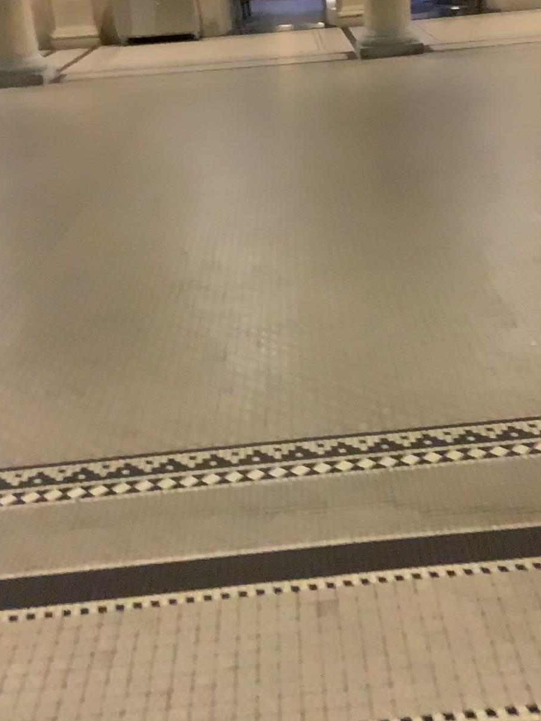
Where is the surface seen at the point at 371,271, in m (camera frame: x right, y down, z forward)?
(0.43, -0.38, 4.05)

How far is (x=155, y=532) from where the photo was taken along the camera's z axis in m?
2.49

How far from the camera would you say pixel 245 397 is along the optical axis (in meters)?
3.11

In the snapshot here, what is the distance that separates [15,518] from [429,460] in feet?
3.67

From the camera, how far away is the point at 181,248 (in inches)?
180

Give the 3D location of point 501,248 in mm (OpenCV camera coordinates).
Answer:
(1016, -488, 4146)

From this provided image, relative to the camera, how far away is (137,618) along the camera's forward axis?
219 cm

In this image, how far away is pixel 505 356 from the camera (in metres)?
3.18

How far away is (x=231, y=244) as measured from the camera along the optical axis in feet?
15.0

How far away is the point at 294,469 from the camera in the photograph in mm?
2694

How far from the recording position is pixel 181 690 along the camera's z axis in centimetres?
198

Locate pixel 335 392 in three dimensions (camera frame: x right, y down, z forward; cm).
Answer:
(21, 10, 308)

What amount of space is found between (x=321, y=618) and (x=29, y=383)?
1.64 meters

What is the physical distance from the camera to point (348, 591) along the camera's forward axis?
2.19m

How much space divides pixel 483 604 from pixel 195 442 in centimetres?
108
